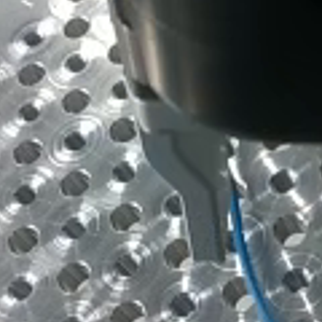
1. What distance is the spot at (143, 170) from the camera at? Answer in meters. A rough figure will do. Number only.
0.22
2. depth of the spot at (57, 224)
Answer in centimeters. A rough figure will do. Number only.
22
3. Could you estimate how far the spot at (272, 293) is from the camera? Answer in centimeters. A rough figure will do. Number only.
19
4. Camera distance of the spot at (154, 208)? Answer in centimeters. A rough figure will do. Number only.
21
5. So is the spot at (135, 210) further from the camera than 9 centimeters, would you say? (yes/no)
Yes.
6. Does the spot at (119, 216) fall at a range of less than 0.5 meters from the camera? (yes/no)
Yes.
